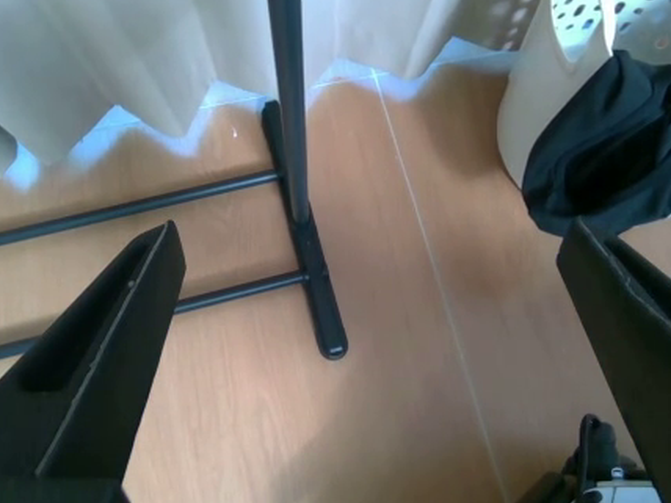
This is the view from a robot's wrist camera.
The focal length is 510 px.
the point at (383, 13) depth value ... 72.9 centimetres
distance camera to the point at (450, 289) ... 77.3 centimetres
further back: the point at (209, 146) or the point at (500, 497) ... the point at (209, 146)
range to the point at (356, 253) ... 78.4 centimetres
